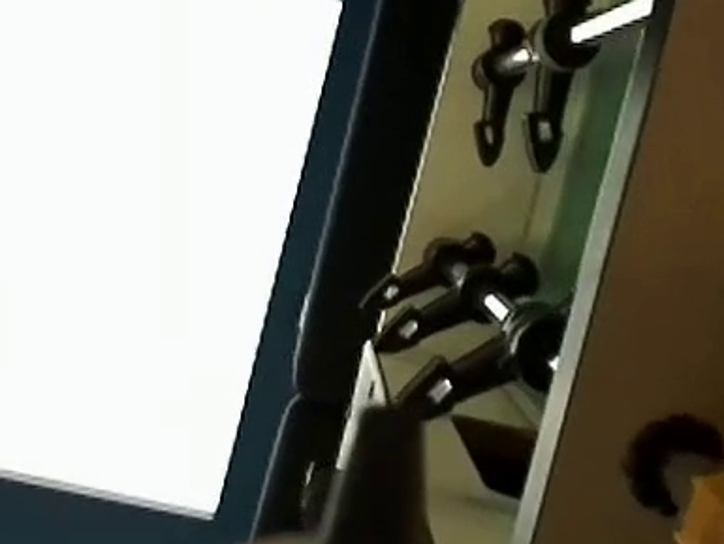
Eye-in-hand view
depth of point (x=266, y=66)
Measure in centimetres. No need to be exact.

Maybe 389 centimetres.

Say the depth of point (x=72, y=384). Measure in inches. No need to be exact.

Point (x=72, y=384) sits about 156 inches away.

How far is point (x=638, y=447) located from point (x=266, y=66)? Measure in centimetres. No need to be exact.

About 359 centimetres.

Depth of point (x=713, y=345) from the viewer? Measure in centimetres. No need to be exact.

About 37 centimetres.

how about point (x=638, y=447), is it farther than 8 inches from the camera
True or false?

True

